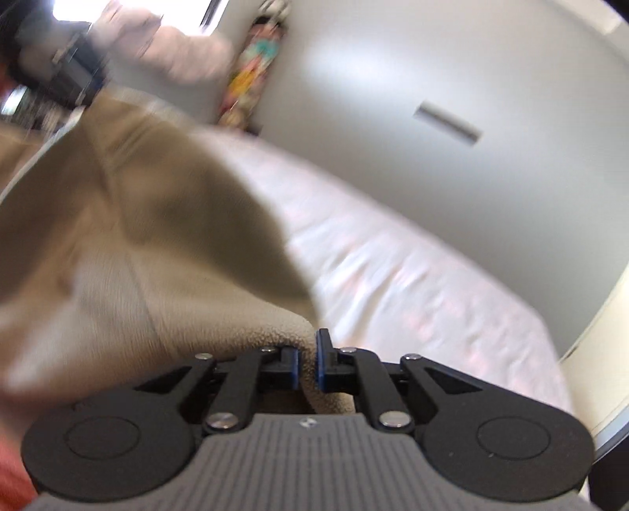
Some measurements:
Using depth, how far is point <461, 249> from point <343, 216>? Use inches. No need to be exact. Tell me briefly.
A string stretched from point <461, 249> to point <343, 216> would measure 46 in.
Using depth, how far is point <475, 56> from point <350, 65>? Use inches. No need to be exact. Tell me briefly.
A string stretched from point <475, 56> to point <350, 65> would measure 33 in.
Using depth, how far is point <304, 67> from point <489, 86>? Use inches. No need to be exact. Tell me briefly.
A string stretched from point <304, 67> to point <489, 86> would measure 50 in.
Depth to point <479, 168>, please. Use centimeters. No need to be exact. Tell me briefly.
In camera coordinates, point <479, 168> has a depth of 149 cm.
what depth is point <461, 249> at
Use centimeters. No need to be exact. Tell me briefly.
Point <461, 249> is at a depth of 167 cm.
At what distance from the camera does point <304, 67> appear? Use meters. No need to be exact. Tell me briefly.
Seen from the camera, point <304, 67> lies at a depth of 1.75 m.
